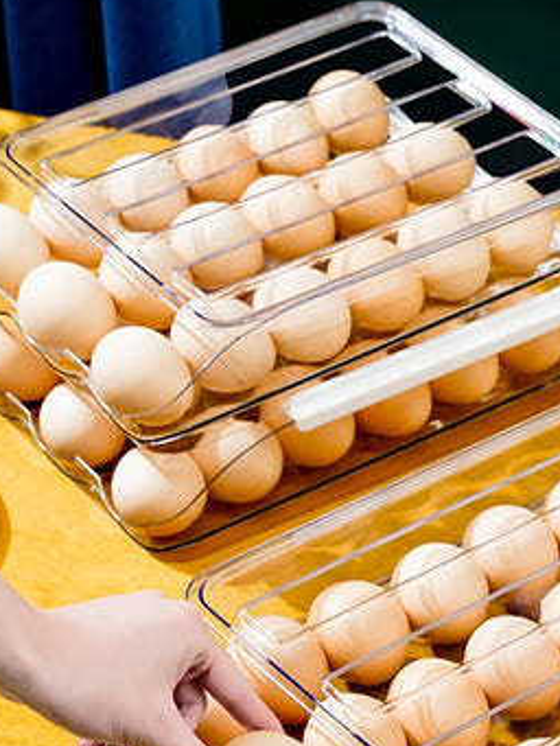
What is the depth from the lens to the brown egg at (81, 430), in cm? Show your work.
Opposite edges: (48, 393), (113, 461)
Physical span parallel to the image plane ~ 4.6 cm
Span in pixels = sqrt((113 - 48)**2 + (461 - 393)**2) = 94 px
Focal length ~ 2980 px
Distance from the camera = focal length * physical span / span in pixels = 2980 * 4.6 / 94 = 145.8 cm
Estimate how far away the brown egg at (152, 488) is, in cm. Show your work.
Opposite edges: (109, 493), (207, 493)
Physical span parallel to the image plane ~ 4.7 cm
Span in pixels = 207 - 109 = 98 px
Distance from the camera = focal length * physical span / span in pixels = 2980 * 4.7 / 98 = 142.9 cm
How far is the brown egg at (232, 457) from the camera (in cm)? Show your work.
Opposite edges: (191, 453), (283, 453)
Physical span parallel to the image plane ~ 4.4 cm
Span in pixels = 283 - 191 = 92 px
Distance from the camera = focal length * physical span / span in pixels = 2980 * 4.4 / 92 = 142.5 cm
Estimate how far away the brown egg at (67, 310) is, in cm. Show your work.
Opposite edges: (27, 276), (100, 341)
Physical span parallel to the image plane ~ 4.7 cm
Span in pixels = sqrt((100 - 27)**2 + (341 - 276)**2) = 98 px
Distance from the camera = focal length * physical span / span in pixels = 2980 * 4.7 / 98 = 142.9 cm
